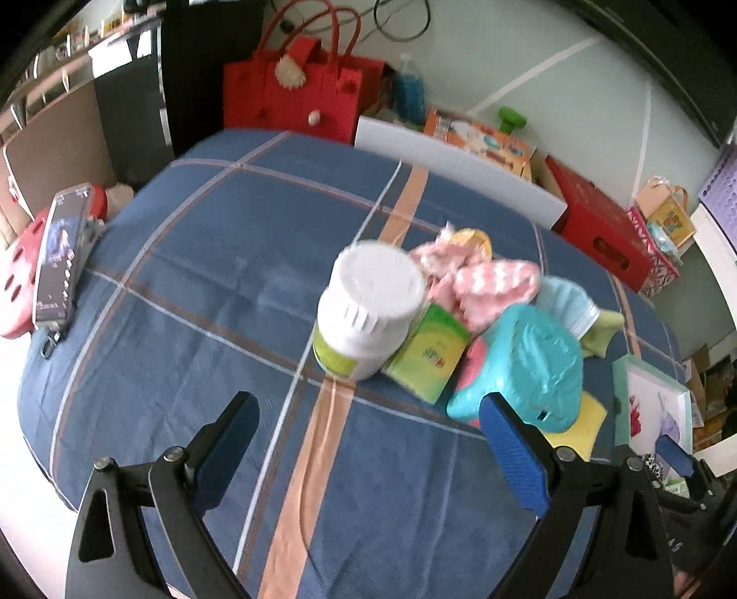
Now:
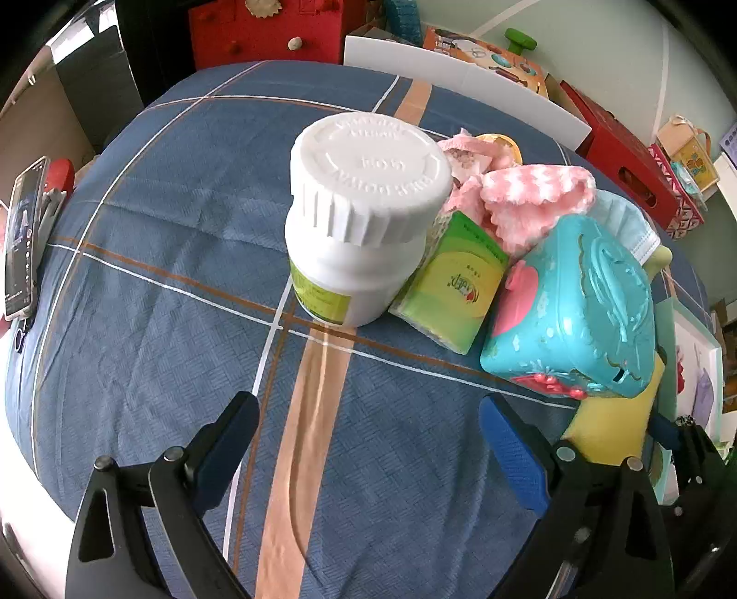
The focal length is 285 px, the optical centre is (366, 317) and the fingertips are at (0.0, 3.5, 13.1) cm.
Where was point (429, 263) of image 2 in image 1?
[412, 338]
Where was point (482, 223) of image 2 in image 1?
[452, 308]
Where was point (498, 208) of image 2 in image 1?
[465, 297]
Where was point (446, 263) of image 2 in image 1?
[423, 339]
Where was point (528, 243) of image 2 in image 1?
[485, 323]
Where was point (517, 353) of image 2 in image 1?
[469, 403]
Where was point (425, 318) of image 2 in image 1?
[406, 377]
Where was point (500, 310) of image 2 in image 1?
[461, 372]
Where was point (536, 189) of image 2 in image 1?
[493, 284]
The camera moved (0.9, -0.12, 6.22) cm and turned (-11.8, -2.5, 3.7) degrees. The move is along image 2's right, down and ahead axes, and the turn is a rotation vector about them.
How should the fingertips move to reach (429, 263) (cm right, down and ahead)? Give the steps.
Same point in image 1: (412, 338)
Lens distortion: too large to triangulate
Estimated depth ≈ 13.9 cm
Right of the camera = (x - centre x) · depth / focal length = (429 - 366) · 13.9 / 285 = 3.1 cm
Down from the camera = (y - centre y) · depth / focal length = (263 - 317) · 13.9 / 285 = -2.6 cm
Offset = (right, down, depth) - fingertips = (3.1, -2.6, 13.9) - (0.0, 3.5, 13.1) = (3.1, -6.1, 0.8) cm
Would closing now pinch that exact spot? no
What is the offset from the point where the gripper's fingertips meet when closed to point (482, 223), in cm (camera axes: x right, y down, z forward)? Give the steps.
Same point in image 1: (452, 308)
Lens distortion: too large to triangulate
Estimated depth ≈ 15.3 cm
Right of the camera ≈ 6.9 cm
Down from the camera ≈ -5.6 cm
Offset = (right, down, depth) - fingertips = (6.9, -5.6, 15.3) - (0.0, 3.5, 13.1) = (6.9, -9.1, 2.2) cm
Would closing now pinch that exact spot? no
